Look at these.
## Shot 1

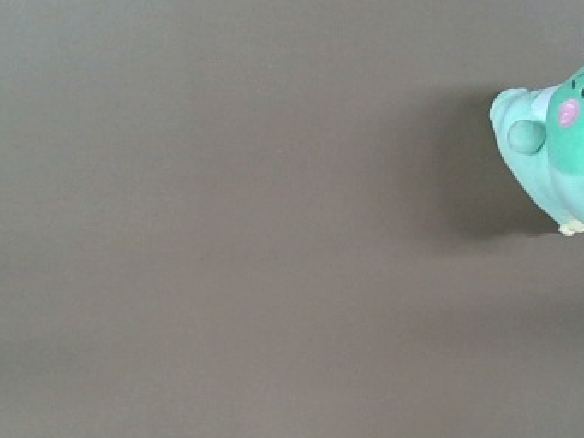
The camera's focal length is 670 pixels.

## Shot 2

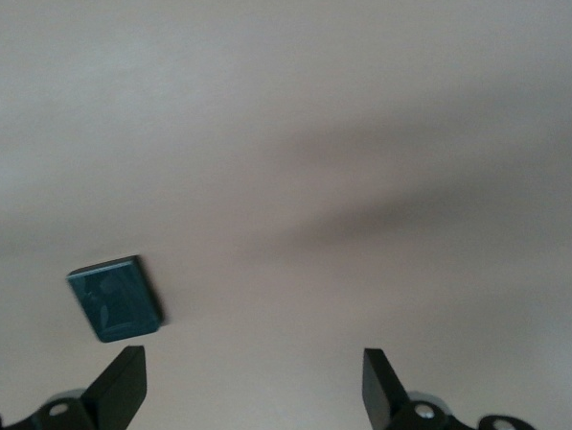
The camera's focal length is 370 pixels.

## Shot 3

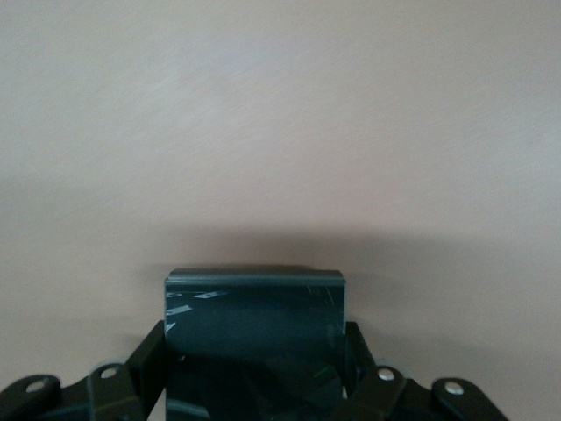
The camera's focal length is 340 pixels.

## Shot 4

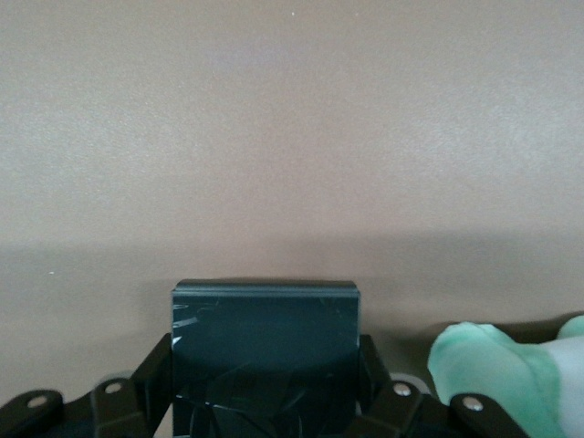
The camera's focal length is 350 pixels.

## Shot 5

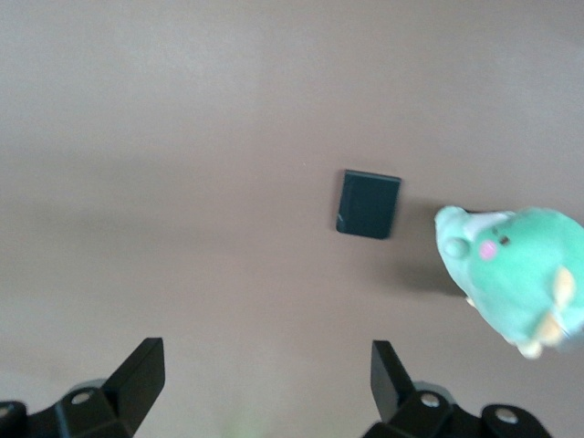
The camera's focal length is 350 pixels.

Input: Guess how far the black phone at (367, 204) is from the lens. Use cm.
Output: 46.5 cm.
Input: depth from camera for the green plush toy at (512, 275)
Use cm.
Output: 29.6 cm.
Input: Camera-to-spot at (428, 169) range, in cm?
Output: 44.5 cm.
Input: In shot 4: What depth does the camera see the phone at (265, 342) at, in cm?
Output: 13.8 cm.
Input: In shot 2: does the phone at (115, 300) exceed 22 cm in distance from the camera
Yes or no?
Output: Yes.
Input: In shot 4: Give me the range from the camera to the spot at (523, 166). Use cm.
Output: 17.0 cm.
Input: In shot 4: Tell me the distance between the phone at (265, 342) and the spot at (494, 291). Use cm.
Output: 11.6 cm.
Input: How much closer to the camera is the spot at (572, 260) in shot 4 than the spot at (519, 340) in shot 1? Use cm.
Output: 43.3 cm.
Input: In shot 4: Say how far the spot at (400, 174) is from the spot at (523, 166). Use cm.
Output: 6.1 cm.
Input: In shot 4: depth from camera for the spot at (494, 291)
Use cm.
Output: 17.3 cm.
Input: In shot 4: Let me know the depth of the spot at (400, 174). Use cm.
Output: 16.8 cm.
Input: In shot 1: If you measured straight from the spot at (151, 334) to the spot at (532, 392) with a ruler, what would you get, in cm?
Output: 36.6 cm.
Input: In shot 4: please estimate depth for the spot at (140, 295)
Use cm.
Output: 16.8 cm.
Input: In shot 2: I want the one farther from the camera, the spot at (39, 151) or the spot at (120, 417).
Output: The spot at (39, 151).
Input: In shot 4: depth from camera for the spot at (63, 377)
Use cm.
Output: 17.0 cm.
